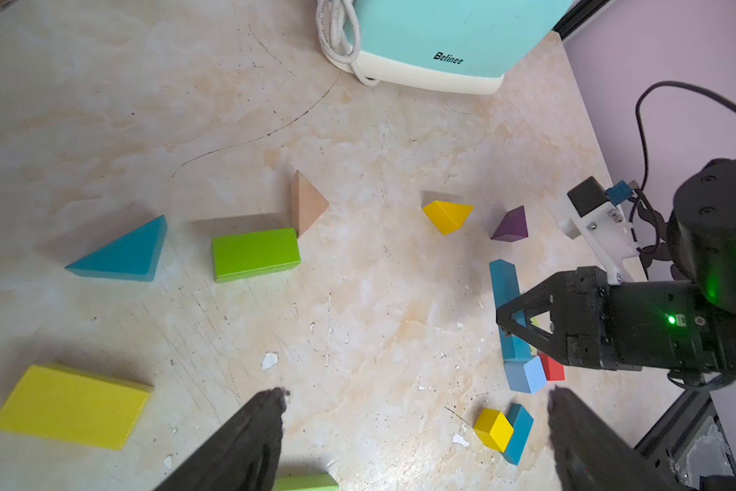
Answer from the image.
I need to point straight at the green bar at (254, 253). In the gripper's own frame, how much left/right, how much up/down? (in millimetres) 118 millimetres to the left; 43 millimetres down
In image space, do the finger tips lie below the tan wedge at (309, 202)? Yes
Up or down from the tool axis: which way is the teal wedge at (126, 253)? Down
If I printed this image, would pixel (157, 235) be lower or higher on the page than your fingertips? Higher
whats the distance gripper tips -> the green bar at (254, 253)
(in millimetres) Approximately 196 millimetres
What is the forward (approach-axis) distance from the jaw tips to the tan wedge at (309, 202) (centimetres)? Approximately 19.9 centimetres
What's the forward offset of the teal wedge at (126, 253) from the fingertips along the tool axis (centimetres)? Approximately 11.7 centimetres
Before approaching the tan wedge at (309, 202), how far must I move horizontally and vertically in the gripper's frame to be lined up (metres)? 0.087 metres to the left; 0.024 metres down
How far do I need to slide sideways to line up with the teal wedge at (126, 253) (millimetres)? 183 millimetres to the left
